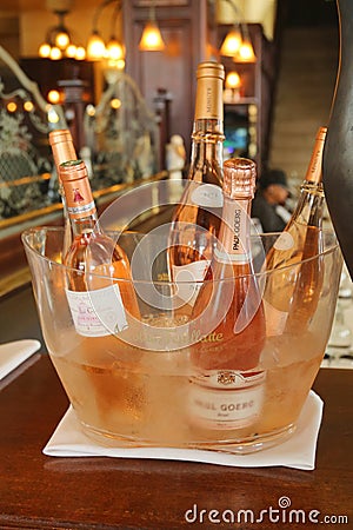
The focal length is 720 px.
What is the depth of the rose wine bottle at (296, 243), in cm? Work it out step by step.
Edges: (317, 133), (312, 317)
True size ≈ 14.3 cm
Apparent size = sqrt((317 - 312)^2 + (317 - 133)^2) = 184 px
Depth = focal length * true size / apparent size = 720 * 14.3 / 184 = 56.0 cm
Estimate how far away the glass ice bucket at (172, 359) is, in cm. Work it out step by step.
Edges: (35, 303), (336, 303)
True size ≈ 22.7 cm
Apparent size = 336 - 35 = 301 px
Depth = focal length * true size / apparent size = 720 * 22.7 / 301 = 54.3 cm
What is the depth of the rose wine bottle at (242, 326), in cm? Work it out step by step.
Edges: (244, 159), (223, 429)
True size ≈ 19.6 cm
Apparent size = sqrt((244 - 223)^2 + (429 - 159)^2) = 271 px
Depth = focal length * true size / apparent size = 720 * 19.6 / 271 = 52.1 cm
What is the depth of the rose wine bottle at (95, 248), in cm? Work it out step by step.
Edges: (71, 161), (108, 335)
True size ≈ 13.2 cm
Apparent size = sqrt((108 - 71)^2 + (335 - 161)^2) = 178 px
Depth = focal length * true size / apparent size = 720 * 13.2 / 178 = 53.4 cm
